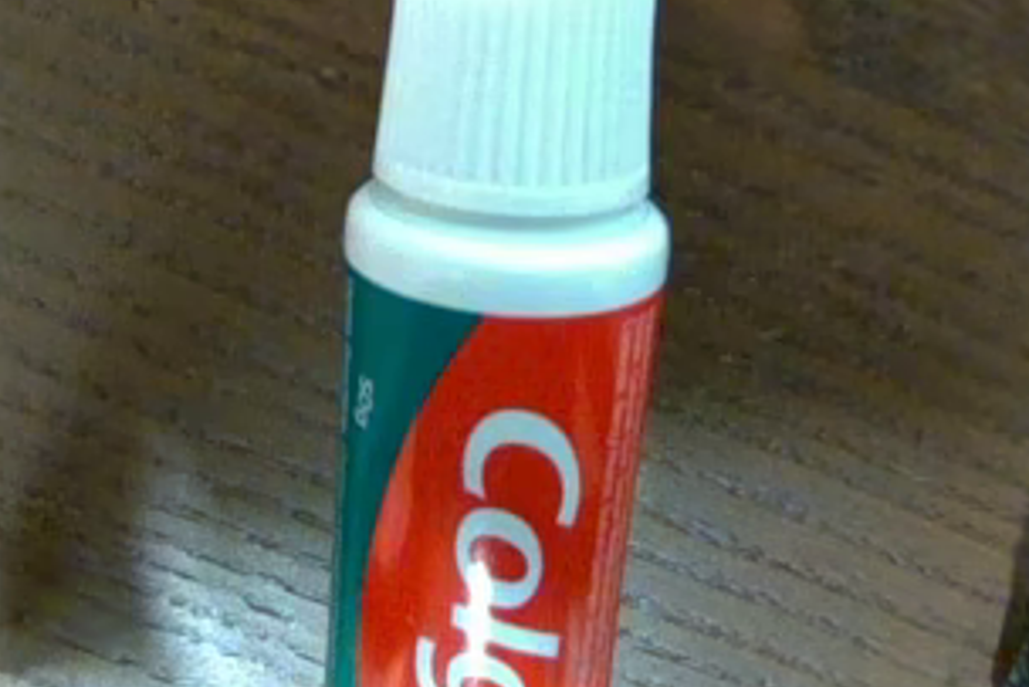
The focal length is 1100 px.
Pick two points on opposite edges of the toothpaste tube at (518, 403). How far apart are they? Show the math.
Physical span: about 2.0 cm
Opposite edges: (347, 394), (645, 410)
Span in the image = sqrt((645 - 347)^2 + (410 - 394)^2) = 298 px
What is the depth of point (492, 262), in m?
0.066
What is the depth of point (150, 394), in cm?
9.3
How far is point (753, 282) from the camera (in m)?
0.088
